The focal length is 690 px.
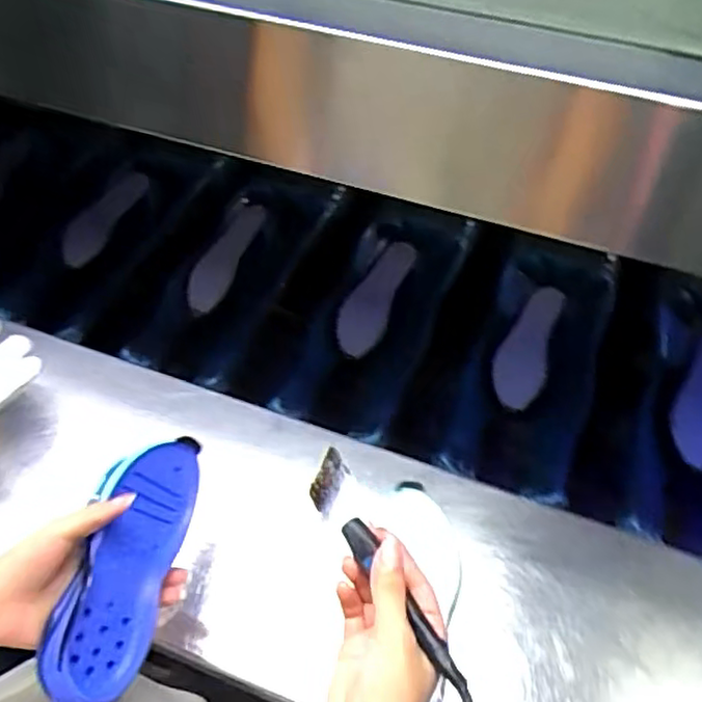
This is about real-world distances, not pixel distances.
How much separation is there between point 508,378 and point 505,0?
449 millimetres

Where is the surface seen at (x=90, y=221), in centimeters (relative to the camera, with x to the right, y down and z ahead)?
(-34.5, -17.1, 91.4)

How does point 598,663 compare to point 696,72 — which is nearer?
point 696,72

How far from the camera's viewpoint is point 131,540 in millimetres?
519

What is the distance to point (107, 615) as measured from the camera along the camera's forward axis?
48.5 centimetres

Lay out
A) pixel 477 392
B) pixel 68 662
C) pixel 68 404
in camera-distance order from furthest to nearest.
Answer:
pixel 477 392 → pixel 68 404 → pixel 68 662

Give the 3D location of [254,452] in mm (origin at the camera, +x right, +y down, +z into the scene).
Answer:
(-95, 100, 678)

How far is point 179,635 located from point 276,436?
20.1 centimetres

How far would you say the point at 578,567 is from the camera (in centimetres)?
60.7

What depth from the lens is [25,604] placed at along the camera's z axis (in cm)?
45.8

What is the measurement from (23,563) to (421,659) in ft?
0.883

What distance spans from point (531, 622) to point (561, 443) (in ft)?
0.846

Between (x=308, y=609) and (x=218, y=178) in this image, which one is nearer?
(x=308, y=609)

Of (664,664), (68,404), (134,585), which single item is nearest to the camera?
(134,585)

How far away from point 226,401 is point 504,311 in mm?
366

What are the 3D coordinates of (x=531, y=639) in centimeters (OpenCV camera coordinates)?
(14.9, 23.9, 57.0)

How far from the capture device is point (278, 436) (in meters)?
0.683

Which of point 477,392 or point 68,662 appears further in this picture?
point 477,392

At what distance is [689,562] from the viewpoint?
608 mm

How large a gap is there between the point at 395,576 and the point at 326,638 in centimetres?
21.3

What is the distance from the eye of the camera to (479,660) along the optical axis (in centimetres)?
55.7

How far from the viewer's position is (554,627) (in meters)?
0.578

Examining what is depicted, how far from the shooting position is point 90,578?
1.601ft
